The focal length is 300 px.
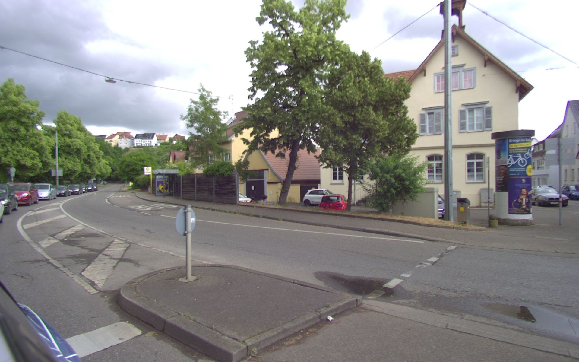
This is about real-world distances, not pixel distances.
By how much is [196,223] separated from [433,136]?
63.6 ft

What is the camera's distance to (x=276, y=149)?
21.6 meters

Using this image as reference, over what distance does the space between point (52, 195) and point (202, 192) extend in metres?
18.5

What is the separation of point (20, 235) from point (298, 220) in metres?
8.91

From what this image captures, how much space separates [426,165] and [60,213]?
61.1ft

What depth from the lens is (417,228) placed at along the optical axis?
31.7 feet

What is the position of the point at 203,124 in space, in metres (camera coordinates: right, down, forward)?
(-5.78, -3.85, 21.36)

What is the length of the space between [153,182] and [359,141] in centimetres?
3301

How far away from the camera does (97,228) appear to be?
10687 millimetres

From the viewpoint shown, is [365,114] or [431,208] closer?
[365,114]

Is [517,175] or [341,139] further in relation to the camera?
[517,175]

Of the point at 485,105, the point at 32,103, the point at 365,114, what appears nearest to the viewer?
the point at 365,114

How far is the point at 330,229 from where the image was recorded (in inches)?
396

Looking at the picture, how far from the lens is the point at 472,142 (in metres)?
22.2

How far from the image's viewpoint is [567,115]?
40209 millimetres

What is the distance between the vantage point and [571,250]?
270 inches

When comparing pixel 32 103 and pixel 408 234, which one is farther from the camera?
pixel 32 103

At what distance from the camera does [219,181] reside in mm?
20553

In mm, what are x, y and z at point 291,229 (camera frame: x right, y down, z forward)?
(227, 1662, 10445)

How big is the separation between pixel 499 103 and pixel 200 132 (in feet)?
73.0

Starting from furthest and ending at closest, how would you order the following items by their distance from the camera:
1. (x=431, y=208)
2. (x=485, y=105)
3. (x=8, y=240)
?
1. (x=485, y=105)
2. (x=431, y=208)
3. (x=8, y=240)

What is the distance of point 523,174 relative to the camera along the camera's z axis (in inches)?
520

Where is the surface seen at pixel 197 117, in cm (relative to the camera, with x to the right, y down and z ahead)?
(-634, -441, 2184)
